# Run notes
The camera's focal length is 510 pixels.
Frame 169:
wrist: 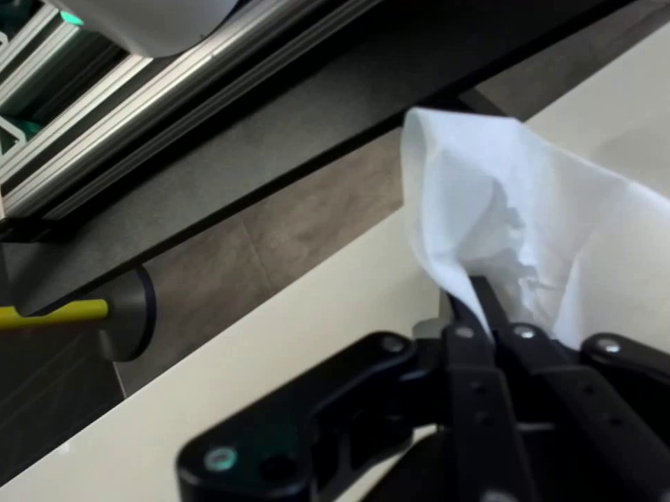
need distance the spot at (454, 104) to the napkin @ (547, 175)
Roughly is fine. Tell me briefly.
They're about 89 millimeters apart.

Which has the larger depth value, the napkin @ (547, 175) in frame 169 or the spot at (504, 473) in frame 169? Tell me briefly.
It's the napkin @ (547, 175) in frame 169.

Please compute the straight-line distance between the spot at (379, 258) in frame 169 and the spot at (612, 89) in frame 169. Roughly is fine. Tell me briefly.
The distance is about 99 millimeters.

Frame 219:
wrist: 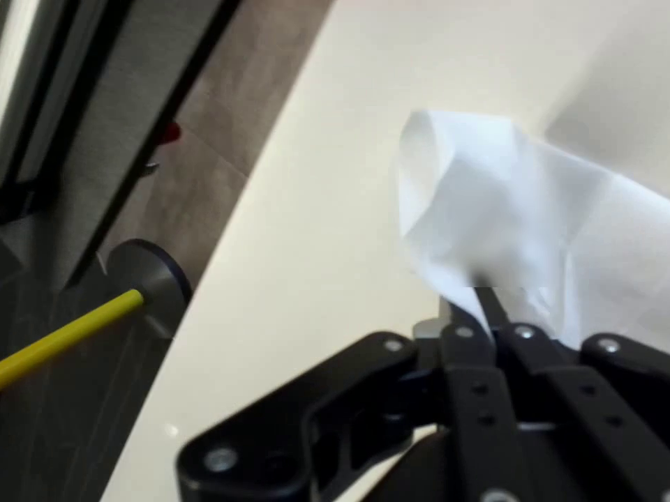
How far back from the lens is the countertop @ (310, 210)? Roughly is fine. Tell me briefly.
The depth is 215 millimeters.

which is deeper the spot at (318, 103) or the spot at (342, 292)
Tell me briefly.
That's the spot at (342, 292).

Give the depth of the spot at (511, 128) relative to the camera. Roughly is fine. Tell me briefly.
Maybe 160 millimeters.

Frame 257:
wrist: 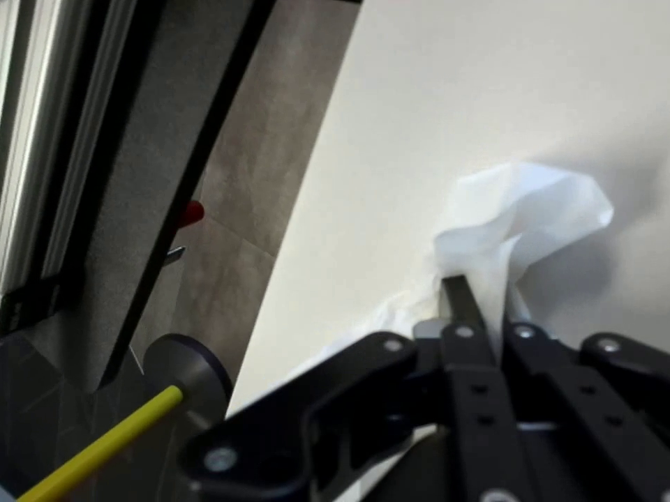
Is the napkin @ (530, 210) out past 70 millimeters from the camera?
yes

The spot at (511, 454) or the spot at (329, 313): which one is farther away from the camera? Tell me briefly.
Farther: the spot at (329, 313)

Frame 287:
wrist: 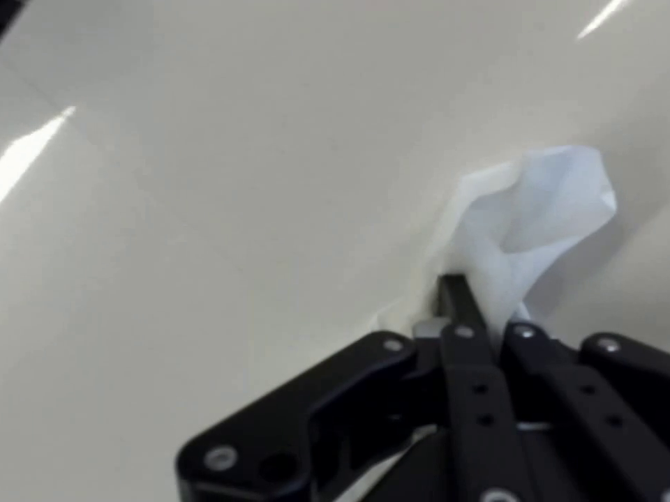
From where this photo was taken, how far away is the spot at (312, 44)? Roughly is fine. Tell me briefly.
Estimated at 163 millimeters.

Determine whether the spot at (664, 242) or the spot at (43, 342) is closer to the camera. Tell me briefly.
That would be the spot at (664, 242).

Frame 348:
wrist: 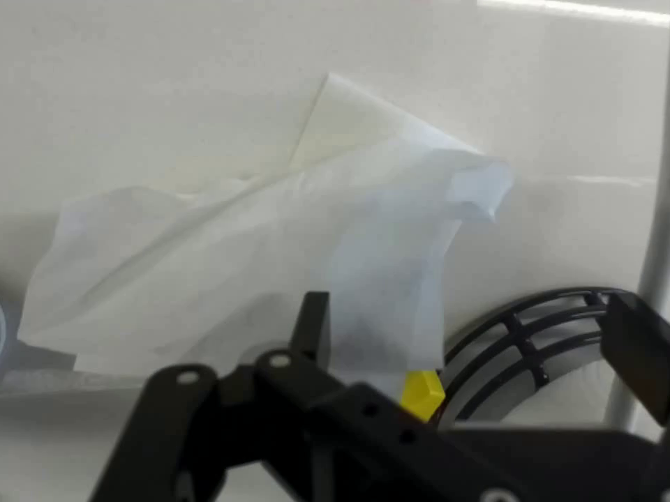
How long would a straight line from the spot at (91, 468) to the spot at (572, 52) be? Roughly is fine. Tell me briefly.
319 millimeters

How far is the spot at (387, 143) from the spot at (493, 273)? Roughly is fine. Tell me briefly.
I get 97 millimeters.

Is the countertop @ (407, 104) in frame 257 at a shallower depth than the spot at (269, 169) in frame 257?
yes

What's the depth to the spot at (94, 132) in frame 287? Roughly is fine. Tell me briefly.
Maybe 175 millimeters.

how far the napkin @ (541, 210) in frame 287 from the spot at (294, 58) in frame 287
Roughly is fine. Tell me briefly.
approx 91 millimeters

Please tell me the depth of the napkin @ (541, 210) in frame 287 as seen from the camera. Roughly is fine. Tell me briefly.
Roughly 155 millimeters from the viewpoint.

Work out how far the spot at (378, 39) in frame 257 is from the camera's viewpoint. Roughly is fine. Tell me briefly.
156 millimeters, roughly.

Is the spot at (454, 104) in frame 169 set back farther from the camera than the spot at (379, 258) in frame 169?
yes

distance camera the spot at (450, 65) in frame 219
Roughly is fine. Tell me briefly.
Maybe 165 millimeters.

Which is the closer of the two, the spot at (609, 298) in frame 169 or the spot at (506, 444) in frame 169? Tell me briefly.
That would be the spot at (506, 444) in frame 169.

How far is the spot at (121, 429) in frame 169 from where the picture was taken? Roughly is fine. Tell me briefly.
296 millimeters from the camera.

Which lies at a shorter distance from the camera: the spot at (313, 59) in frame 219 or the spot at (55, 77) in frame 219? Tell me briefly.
The spot at (313, 59) in frame 219 sits closer.

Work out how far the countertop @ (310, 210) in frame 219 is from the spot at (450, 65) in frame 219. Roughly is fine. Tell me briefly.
They're about 82 millimeters apart.

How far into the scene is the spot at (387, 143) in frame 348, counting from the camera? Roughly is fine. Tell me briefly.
Somewhere near 215 millimeters.

